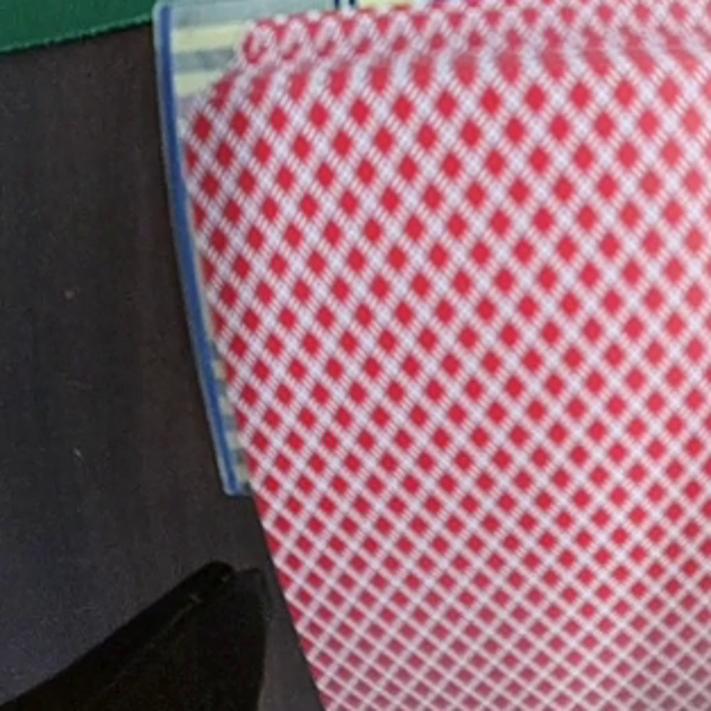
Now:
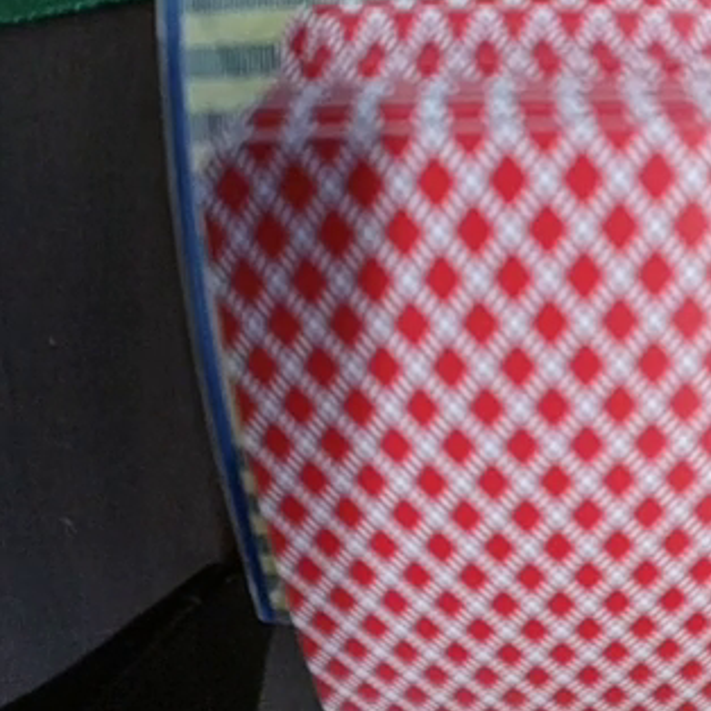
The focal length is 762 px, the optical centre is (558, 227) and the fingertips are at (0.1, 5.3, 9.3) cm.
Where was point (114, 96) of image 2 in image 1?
[121, 96]
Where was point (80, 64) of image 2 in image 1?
[95, 72]
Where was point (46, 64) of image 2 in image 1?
[68, 73]
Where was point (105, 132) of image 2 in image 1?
[115, 123]
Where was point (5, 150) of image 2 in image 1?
[35, 141]
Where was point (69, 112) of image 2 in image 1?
[86, 109]
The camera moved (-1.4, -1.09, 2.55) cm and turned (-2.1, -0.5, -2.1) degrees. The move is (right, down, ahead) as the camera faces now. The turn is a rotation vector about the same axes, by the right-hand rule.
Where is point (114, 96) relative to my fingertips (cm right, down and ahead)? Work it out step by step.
Match in image 1: (121, 96)
Lens distortion: too large to triangulate
Estimated depth ≈ 7.5 cm
Right of the camera ≈ -5.0 cm
Down from the camera ≈ -1.5 cm
From the fingertips = (right, down, depth) - fingertips = (-5.0, -1.5, 7.5) - (0.1, 5.3, 9.3) = (-5.1, -6.8, -1.8) cm
If I closed now, would that point be between the fingertips? no
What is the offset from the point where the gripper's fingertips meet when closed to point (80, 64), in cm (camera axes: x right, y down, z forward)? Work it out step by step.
Match in image 1: (95, 72)
Lens distortion: too large to triangulate
Estimated depth ≈ 7.3 cm
Right of the camera ≈ -5.4 cm
Down from the camera ≈ -1.8 cm
From the fingertips = (right, down, depth) - fingertips = (-5.4, -1.8, 7.3) - (0.1, 5.3, 9.3) = (-5.5, -7.1, -2.0) cm
If I closed now, would that point be between the fingertips? no
